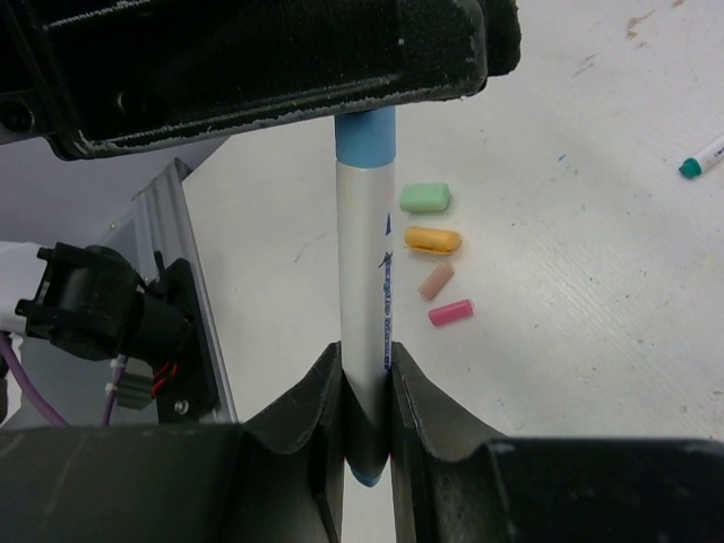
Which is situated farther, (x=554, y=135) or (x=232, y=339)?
(x=232, y=339)

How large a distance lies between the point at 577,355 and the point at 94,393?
526 mm

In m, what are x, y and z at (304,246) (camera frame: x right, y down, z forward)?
(-0.066, -0.032, 0.442)

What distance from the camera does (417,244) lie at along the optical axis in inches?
13.97

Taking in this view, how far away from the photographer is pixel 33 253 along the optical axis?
1.131ft

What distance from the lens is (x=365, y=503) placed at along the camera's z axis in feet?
1.02

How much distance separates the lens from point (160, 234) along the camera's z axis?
0.58m

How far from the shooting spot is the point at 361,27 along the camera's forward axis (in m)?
0.07

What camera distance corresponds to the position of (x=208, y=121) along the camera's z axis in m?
0.08

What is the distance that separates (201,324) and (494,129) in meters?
0.34

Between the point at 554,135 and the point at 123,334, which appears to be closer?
the point at 554,135

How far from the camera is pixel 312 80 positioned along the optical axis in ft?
0.24

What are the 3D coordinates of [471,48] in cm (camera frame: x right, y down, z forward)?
(1.5, -3.3, 6.4)

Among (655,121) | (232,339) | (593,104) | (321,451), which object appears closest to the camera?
(321,451)

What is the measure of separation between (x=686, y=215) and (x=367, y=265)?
26.8cm

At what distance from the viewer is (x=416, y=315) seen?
0.35 m

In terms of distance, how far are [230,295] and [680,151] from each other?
1.349 feet

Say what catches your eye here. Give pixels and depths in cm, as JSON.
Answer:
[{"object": "blue pen cap", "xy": [365, 138], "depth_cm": 9.1}, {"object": "white-barrelled pen", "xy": [365, 260], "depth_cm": 10.3}]
